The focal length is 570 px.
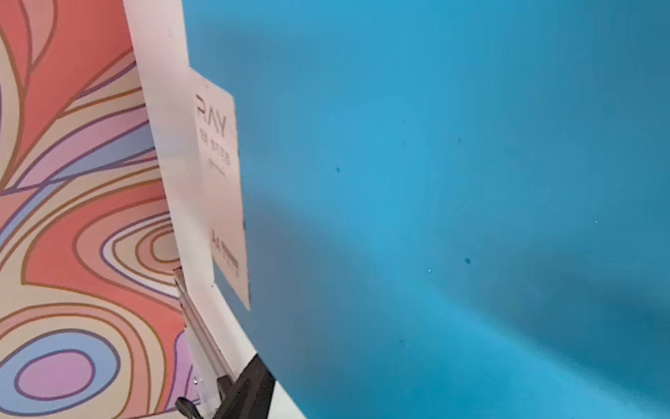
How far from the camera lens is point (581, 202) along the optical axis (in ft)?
0.277

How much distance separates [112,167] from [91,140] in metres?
0.033

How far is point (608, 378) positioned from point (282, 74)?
125 mm

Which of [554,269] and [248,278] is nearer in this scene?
[554,269]

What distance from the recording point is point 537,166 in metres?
0.092

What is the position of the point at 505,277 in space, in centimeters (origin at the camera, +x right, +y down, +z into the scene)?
(3.3, 1.2, 10.4)

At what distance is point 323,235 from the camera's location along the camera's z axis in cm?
17.2

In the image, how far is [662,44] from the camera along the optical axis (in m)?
0.067

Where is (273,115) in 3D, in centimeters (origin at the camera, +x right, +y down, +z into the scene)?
(-1.7, -2.7, 18.8)

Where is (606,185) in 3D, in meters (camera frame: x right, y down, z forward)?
(0.041, -0.004, 0.080)

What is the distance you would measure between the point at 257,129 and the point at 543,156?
0.415ft

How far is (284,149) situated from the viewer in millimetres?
185

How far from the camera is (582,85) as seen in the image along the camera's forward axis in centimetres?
8.0

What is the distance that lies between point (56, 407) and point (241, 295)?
61.6cm

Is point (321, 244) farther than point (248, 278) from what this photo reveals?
No

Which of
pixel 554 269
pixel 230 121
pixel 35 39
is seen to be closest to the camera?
pixel 554 269

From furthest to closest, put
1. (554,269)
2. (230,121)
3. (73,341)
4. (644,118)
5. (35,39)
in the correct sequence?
(73,341)
(35,39)
(230,121)
(554,269)
(644,118)

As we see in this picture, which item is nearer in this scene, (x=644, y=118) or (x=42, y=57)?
(x=644, y=118)

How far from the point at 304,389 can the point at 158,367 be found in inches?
25.30

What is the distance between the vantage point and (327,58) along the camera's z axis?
150 mm

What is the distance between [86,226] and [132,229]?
4.4 centimetres

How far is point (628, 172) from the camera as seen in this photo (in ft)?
0.248

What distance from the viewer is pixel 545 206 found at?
9.2 centimetres
